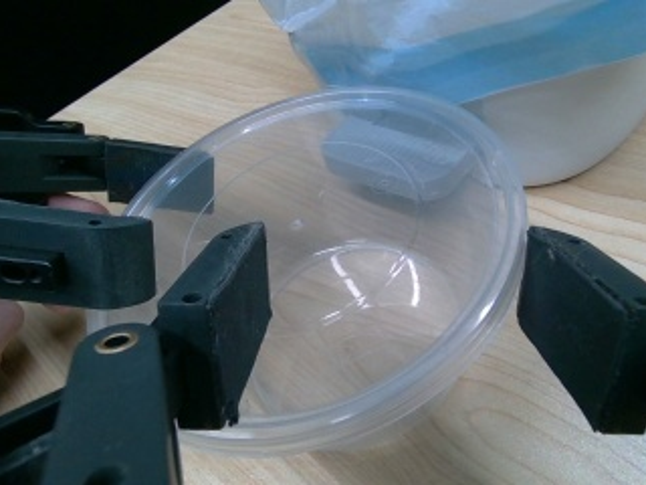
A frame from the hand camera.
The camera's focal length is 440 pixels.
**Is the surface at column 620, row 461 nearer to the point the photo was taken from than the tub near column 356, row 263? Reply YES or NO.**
YES

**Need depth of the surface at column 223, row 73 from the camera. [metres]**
0.362

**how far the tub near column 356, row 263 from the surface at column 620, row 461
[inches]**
4.4

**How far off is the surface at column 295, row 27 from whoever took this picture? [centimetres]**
18.4

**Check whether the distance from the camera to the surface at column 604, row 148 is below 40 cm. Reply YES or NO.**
YES

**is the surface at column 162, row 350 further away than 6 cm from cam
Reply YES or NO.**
YES

